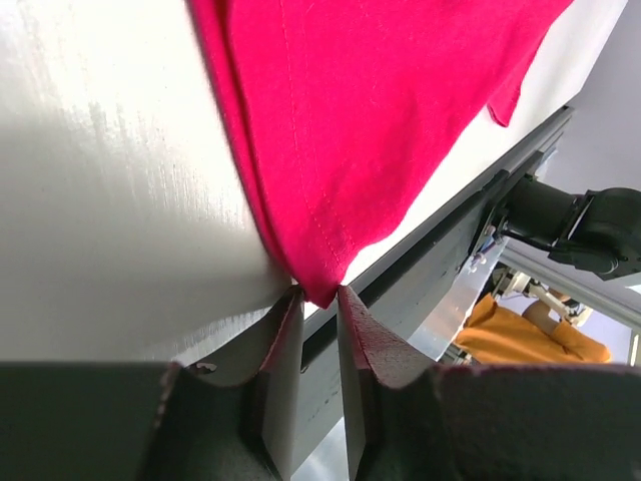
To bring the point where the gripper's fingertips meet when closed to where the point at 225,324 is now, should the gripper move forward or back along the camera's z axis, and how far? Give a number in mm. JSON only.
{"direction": "back", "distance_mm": 25}

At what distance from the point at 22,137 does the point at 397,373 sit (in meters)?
0.07

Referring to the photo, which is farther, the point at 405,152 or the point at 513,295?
the point at 513,295

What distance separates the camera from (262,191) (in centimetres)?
10.4

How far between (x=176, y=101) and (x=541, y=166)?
2.248ft

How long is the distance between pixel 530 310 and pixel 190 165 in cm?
218.4

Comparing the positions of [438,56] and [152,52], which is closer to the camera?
[152,52]

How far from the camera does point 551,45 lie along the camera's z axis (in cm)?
29.5

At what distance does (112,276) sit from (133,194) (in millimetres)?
18

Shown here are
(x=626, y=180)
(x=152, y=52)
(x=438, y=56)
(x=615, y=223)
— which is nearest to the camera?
(x=152, y=52)

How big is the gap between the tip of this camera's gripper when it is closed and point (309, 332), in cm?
5.8

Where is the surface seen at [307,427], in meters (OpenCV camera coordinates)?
(-0.009, 0.114, 0.248)

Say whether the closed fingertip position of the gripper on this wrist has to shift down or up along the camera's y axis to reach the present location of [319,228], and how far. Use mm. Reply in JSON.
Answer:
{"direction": "up", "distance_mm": 23}

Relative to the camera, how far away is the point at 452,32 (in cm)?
13.8

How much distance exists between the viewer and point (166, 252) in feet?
0.29

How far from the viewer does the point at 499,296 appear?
213.7 centimetres

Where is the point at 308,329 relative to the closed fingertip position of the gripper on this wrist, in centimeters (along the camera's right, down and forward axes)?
(-0.5, 2.4, 4.8)

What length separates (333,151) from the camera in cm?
12.0

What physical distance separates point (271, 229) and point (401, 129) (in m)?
0.06

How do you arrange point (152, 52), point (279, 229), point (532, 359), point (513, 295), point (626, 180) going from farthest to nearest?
point (513, 295)
point (532, 359)
point (626, 180)
point (279, 229)
point (152, 52)

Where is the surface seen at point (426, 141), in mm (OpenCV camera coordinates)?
(41, -41, 153)

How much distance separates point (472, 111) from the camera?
0.17 meters

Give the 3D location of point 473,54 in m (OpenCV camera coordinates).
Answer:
(0.061, -0.077, 0.157)

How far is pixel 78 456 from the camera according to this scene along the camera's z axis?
29mm

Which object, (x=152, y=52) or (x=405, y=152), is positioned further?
(x=405, y=152)

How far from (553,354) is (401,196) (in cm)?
190.0

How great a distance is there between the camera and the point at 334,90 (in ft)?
0.35
